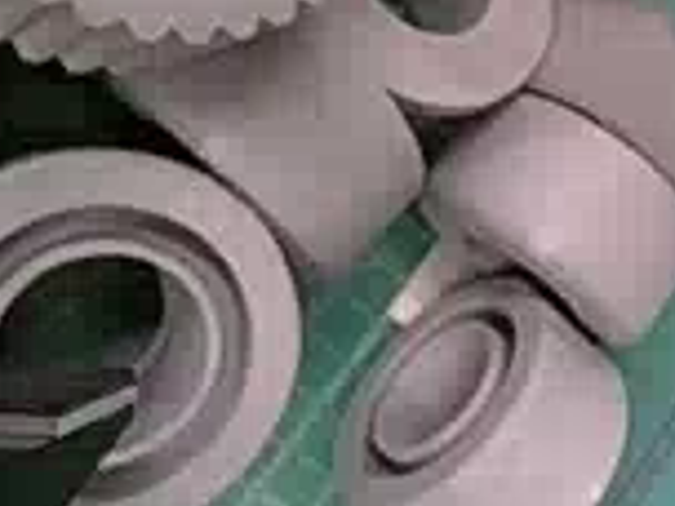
Which of the spot at pixel (646, 117) and the spot at pixel (117, 11) is at the greater distance from the camera?
Answer: The spot at pixel (646, 117), by depth.
Distance of the spot at pixel (117, 126) from the lens? Roughly is fine.
Answer: Estimated at 29 cm.
From where this photo was taken, how far away is the spot at pixel (313, 454)? Roughly is fine.
Answer: Approximately 39 cm.
Let me know the depth of the spot at pixel (552, 481). Roughly is fine.
Answer: It's 31 cm away.
Is the spot at pixel (539, 46) more than 59 cm from where the picture was taken?
Answer: No.
